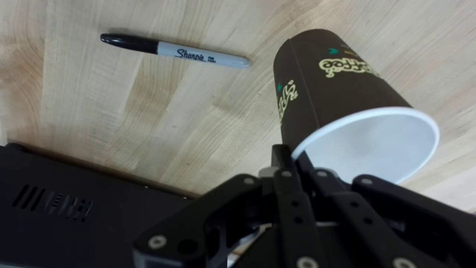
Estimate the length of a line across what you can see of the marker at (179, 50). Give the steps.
Actual size: about 13.9 cm
Edges: (100, 37), (249, 63)
Apparent size = sqrt((249 - 100)^2 + (63 - 37)^2) = 151 px
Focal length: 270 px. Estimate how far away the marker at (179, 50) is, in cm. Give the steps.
Distance from the camera = focal length * actual size / apparent size = 270 * 13.9 / 151 = 24.9 cm
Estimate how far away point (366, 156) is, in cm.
19.8
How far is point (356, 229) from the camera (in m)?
0.085
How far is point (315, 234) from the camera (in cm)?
8.1
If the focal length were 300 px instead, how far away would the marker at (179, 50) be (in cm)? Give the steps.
Distance from the camera = focal length * actual size / apparent size = 300 * 13.9 / 151 = 27.6 cm
